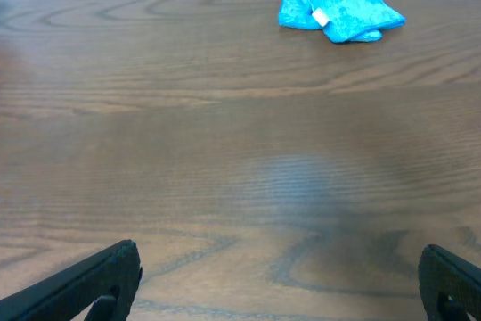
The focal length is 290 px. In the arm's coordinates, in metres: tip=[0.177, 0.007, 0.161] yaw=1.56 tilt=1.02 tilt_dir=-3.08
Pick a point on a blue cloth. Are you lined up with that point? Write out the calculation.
Blue cloth: at (359, 17)
Spot straight below the gripper: (300, 316)
Gap right in the image ≈ 0.095 m
Gap up in the image ≈ 0.352 m
Image right, in the arm's axes = (cos(yaw), sin(yaw)) = (cos(1.56), sin(1.56)) = (0.011, 1.000)
Image up, in the arm's axes = (-sin(yaw), cos(yaw)) = (-1.000, 0.011)
Move = gap right × image right + gap up × image up = 0.095 × (0.011, 1.000) + 0.352 × (-1.000, 0.011) = (-0.351, 0.099) m
Goal = tip + move = (0.177, 0.007) + (-0.351, 0.099) = (-0.174, 0.106) m
Distance to move = √((-0.351)² + 0.099²) = 0.365 m
Lined up (within 0.02 m)? 0.365 ≥ 0.02, so no
